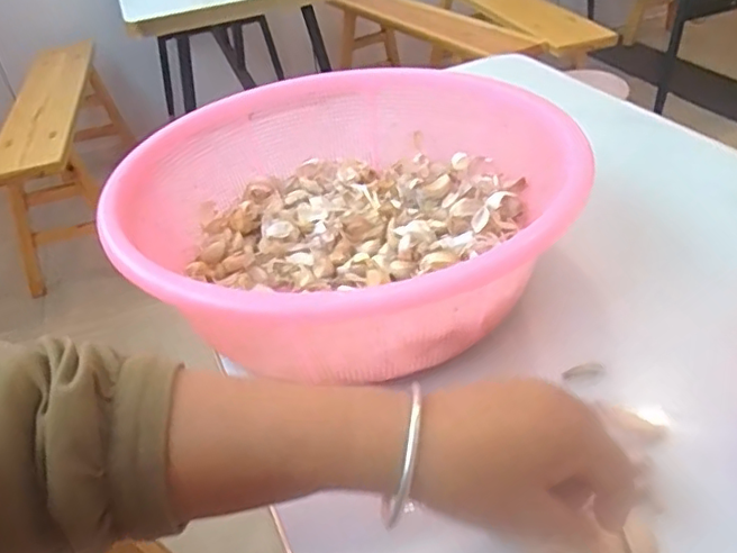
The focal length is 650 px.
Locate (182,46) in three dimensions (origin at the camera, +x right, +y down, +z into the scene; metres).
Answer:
(-0.614, -0.759, 2.119)

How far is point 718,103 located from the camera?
232.3cm

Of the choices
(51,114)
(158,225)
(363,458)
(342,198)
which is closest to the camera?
(363,458)

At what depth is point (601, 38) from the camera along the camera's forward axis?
1.865 meters

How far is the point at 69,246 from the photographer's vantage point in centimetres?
181.0

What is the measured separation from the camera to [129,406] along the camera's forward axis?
0.985 ft

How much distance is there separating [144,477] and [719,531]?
0.318 metres

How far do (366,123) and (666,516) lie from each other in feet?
1.542

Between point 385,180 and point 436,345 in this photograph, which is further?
point 385,180

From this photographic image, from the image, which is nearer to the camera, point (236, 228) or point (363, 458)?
point (363, 458)

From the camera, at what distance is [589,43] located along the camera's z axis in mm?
1845

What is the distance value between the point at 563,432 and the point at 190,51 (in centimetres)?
209.7

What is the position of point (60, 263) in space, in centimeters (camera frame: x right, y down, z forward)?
(-88.2, -3.7, 182.7)

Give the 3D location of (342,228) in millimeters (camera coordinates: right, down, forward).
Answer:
(-25, -45, 613)

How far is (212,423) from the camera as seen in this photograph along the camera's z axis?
290 mm

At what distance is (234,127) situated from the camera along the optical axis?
0.652 meters

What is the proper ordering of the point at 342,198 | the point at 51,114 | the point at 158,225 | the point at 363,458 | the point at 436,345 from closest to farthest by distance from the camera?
the point at 363,458 → the point at 436,345 → the point at 158,225 → the point at 342,198 → the point at 51,114

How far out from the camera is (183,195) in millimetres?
614

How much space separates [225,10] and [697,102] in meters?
1.747

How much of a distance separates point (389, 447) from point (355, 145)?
18.42 inches

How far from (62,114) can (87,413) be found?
1666 mm

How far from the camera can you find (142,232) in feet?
1.824

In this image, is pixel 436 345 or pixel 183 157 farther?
pixel 183 157
